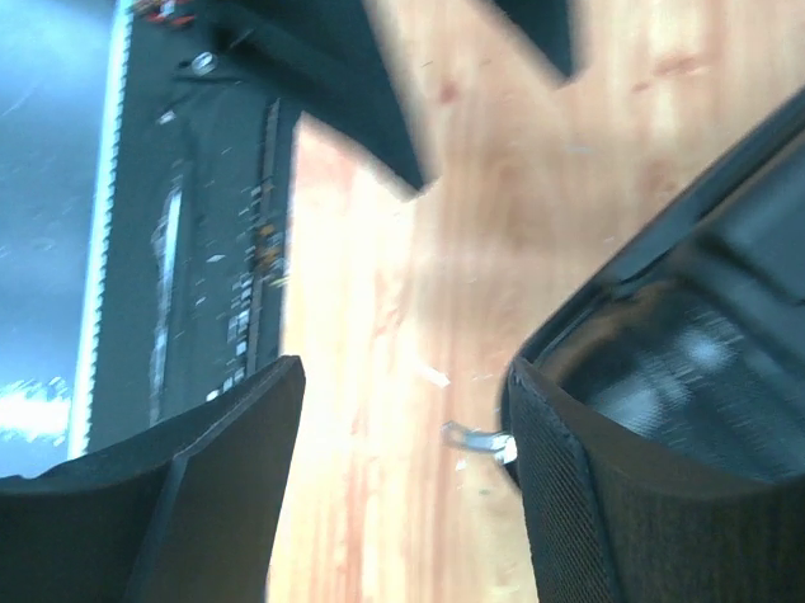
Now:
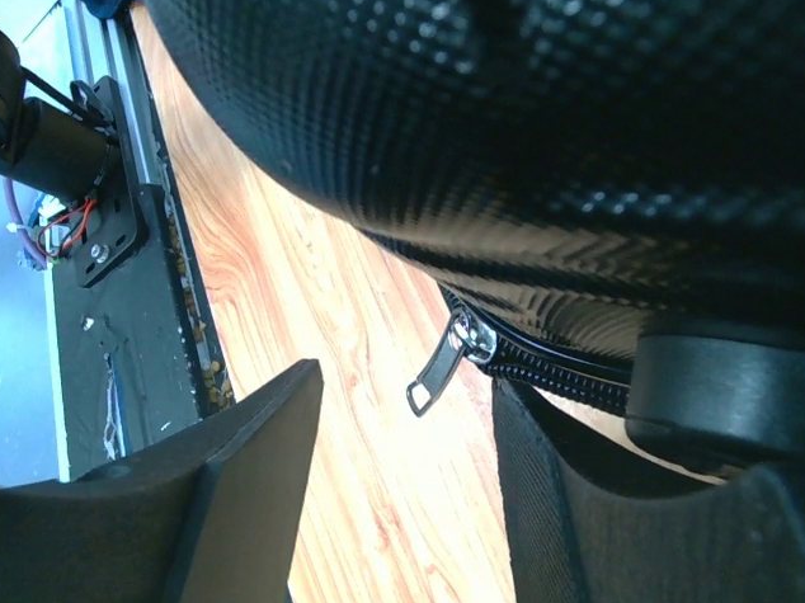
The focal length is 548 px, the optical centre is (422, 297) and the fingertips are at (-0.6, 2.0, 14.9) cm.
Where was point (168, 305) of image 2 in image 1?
[250, 159]
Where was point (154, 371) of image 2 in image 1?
[218, 208]
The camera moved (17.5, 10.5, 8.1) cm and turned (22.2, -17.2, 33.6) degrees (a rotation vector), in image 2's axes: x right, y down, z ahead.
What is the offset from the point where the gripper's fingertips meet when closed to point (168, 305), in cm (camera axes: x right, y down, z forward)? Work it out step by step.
Match in image 1: (250, 159)
Lens distortion: small
With the camera's turn undone = (250, 159) rotated by (-22.2, 17.2, -33.6) degrees = (428, 432)
Shift in x = 428 − 168 = 260 px
Pixels from centre = 428 − 422 = 6 px
Depth = (focal length × move right − pixels from centre × move ahead) / shift = (548 × 17.5 − 6 × 8.1) / 260 = (9590 − 48.6) / 260 = 9541.4 / 260 = 36.7 cm
Right of the camera ≈ -17.2 cm
Down from the camera ≈ 0.5 cm
Offset = (right, down, depth) − fingertips = (-17.2, 0.5, 36.7) − (-0.6, 2.0, 14.9) = (-16.6, -1.5, 21.8) cm
Between the fingers? no
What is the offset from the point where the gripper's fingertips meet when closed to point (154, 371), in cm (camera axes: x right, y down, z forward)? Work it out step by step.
Match in image 1: (218, 208)
Lens distortion: small
With the camera's turn undone = (218, 208) rotated by (-22.2, 17.2, -33.6) degrees = (426, 492)
Shift in x = 426 − 154 = 272 px
Pixels from centre = 426 − 422 = 4 px
Depth = (focal length × move right − pixels from centre × move ahead) / shift = (548 × 17.5 − 4 × 8.1) / 272 = (9590 − 32.4) / 272 = 9557.6 / 272 = 35.1 cm
Right of the camera = (x − centre x) × depth / focal length = (154 − 422) × 35.1 / 548 = -17.2 cm
Down from the camera = (y − centre y) × depth / focal length = (371 − 297) × 35.1 / 548 = 4.7 cm
Offset = (right, down, depth) − fingertips = (-17.2, 4.7, 35.1) − (-0.6, 2.0, 14.9) = (-16.6, 2.7, 20.2) cm
Between the fingers? no
